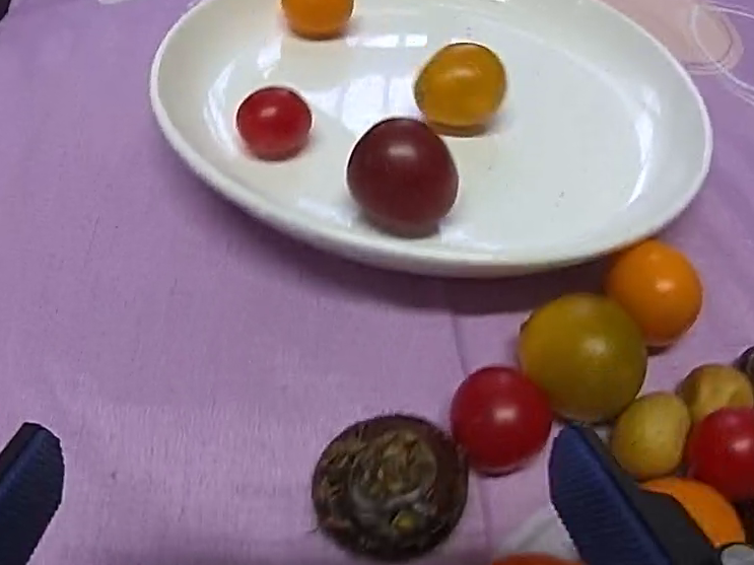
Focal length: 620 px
Grasp planning: width of the dark red round fruit at (401, 167)? Answer in a sentence. -> The true width of the dark red round fruit at (401, 167) is 3.9 cm.
So how far away from us is the dark red round fruit at (401, 167) in this picture? Answer in a sentence. -> The estimated depth of the dark red round fruit at (401, 167) from the camera is 20.4 cm.
Distance of the white plate at (598, 144) relative to the small red tomato at (496, 415)? Answer in a sentence. -> The estimated distance from the white plate at (598, 144) to the small red tomato at (496, 415) is 16.3 cm.
Let me know the depth of the dark tomato at (733, 451). Answer in a sentence. -> Along the camera's viewing axis, the dark tomato at (733, 451) is 13.6 cm out.
